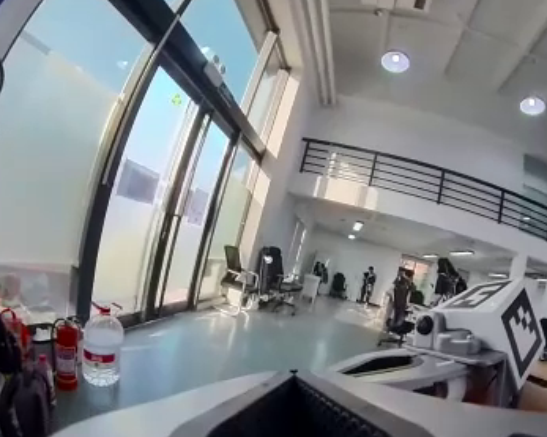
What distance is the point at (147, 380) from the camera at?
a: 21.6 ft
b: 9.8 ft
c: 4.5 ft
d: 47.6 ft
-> c: 4.5 ft
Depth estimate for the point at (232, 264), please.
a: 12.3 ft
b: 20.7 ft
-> a: 12.3 ft
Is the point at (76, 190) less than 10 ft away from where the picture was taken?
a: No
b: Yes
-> b: Yes
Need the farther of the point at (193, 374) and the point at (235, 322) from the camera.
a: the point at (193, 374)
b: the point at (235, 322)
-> b: the point at (235, 322)
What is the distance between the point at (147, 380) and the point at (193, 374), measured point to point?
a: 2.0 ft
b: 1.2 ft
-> b: 1.2 ft
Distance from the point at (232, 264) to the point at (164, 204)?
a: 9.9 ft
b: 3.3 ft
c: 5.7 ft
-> c: 5.7 ft
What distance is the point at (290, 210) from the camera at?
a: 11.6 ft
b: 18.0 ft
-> b: 18.0 ft
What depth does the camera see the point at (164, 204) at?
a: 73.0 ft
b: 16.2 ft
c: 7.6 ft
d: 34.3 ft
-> c: 7.6 ft
